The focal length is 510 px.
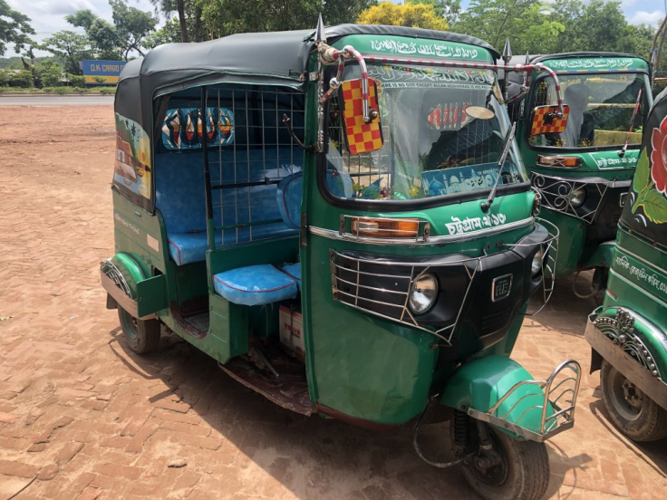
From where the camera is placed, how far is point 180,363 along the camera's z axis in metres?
4.60

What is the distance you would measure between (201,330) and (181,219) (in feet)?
3.14

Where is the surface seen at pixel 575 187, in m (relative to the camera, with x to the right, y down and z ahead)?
(2.61, -0.68, 5.45)

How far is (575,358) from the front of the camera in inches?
190

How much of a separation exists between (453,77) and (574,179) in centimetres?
317

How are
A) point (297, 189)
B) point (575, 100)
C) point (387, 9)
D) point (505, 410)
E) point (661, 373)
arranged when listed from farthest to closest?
1. point (387, 9)
2. point (575, 100)
3. point (297, 189)
4. point (661, 373)
5. point (505, 410)

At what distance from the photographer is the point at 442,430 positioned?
359 cm

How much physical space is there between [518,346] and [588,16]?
4215 centimetres

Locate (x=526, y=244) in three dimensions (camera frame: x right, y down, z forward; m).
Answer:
(1.11, -0.03, 2.91)

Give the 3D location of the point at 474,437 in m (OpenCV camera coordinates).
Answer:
(0.83, 1.11, 2.99)

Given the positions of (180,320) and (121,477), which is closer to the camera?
(121,477)

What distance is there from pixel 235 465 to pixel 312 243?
1571mm

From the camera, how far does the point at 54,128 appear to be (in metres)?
19.0

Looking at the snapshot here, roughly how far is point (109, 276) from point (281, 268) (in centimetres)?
188

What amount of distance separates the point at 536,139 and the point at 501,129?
299 cm

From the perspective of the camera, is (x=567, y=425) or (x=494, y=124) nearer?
(x=567, y=425)

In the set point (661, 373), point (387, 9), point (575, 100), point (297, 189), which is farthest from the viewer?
point (387, 9)

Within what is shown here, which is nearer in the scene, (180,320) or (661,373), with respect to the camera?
(661,373)

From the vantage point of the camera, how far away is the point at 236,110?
4.67 meters

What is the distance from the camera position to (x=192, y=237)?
410 cm

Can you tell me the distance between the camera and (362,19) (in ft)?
61.5

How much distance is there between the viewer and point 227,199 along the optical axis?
443cm

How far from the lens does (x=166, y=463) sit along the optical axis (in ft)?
10.8
